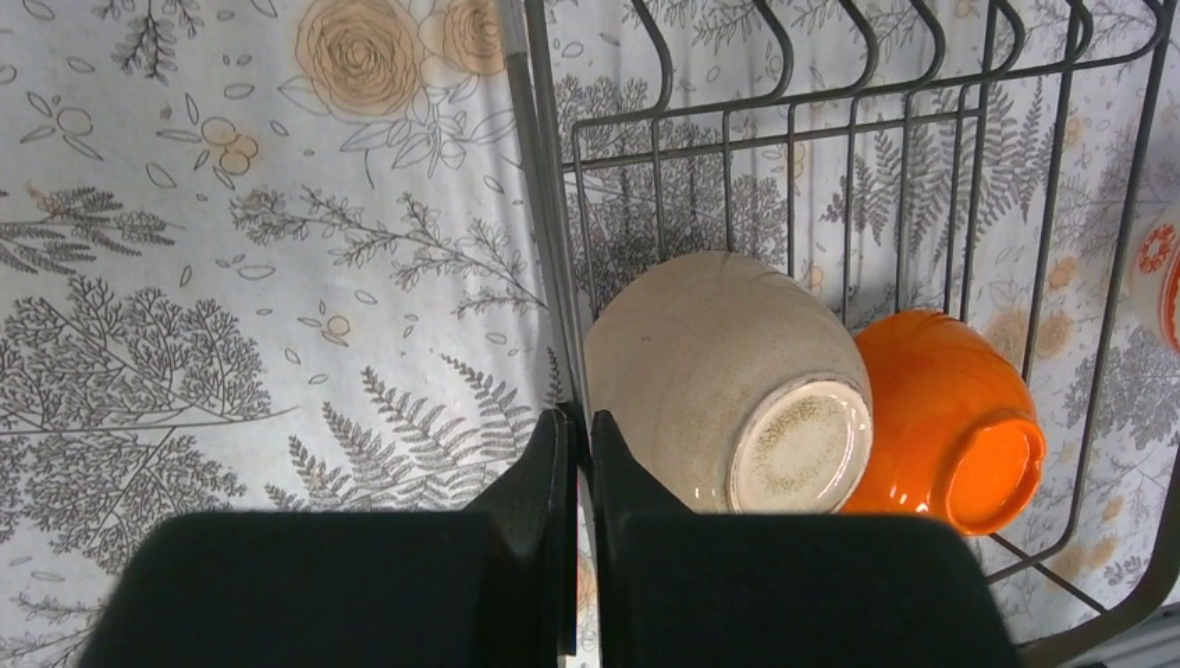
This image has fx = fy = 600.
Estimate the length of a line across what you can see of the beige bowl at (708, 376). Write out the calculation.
Actual span ≈ 10.8 cm
Edges: (626, 287), (851, 494)
Span in pixels = √((851 − 626)² + (494 − 287)²) = 306 px
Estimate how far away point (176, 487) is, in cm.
21.3
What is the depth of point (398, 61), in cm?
20.1
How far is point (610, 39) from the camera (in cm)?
22.3
